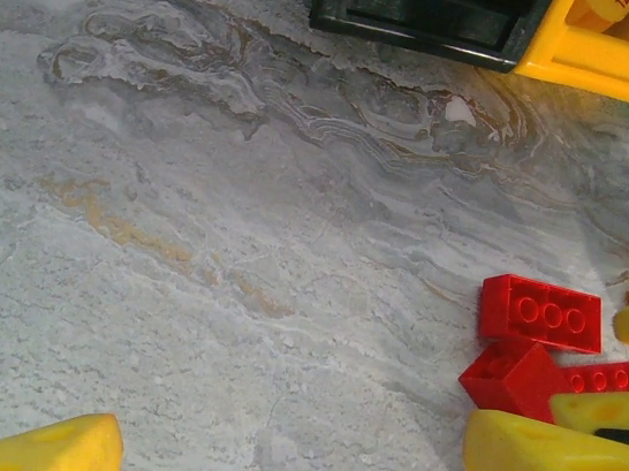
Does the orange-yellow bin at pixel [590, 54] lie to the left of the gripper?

no

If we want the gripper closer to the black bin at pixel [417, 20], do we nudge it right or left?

right

